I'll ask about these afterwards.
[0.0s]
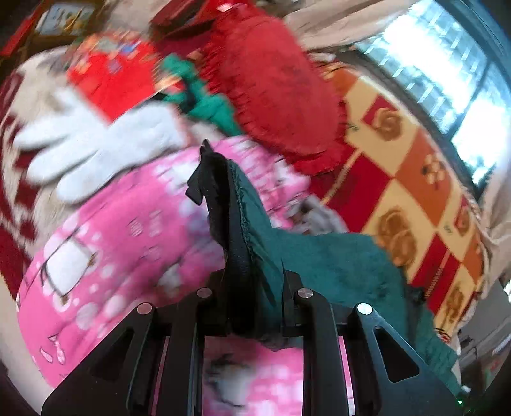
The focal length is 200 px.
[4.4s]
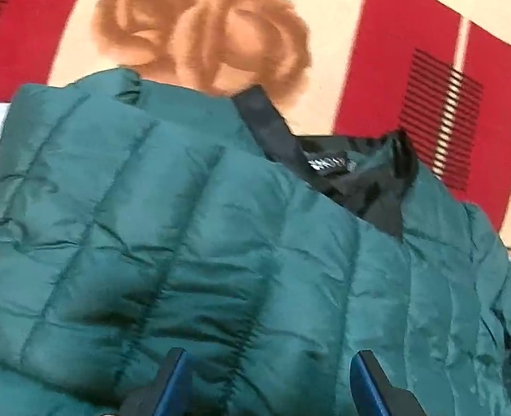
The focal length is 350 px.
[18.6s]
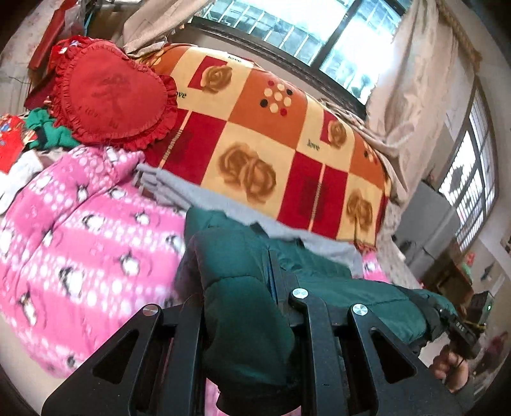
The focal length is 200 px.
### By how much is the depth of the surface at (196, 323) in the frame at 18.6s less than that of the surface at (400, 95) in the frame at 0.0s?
60cm

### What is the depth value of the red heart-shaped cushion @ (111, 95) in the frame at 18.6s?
about 36cm

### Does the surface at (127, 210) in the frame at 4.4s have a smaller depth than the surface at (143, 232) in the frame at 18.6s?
yes

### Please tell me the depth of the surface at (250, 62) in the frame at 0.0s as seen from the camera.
about 27cm

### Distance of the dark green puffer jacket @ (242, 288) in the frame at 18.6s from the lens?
about 8cm

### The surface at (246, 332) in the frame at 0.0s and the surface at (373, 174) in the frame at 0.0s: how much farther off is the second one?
about 39cm

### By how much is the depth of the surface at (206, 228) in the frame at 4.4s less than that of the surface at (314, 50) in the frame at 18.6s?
72cm

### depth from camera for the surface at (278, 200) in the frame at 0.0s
about 36cm

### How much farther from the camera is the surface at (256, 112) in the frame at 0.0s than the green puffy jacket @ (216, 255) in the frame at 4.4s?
13cm

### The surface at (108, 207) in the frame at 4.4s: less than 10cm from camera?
no

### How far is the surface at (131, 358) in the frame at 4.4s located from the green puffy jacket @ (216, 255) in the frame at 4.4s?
about 7cm

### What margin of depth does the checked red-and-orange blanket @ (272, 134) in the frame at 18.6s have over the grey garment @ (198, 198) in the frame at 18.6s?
about 13cm

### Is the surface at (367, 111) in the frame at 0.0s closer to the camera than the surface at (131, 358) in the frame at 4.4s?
no

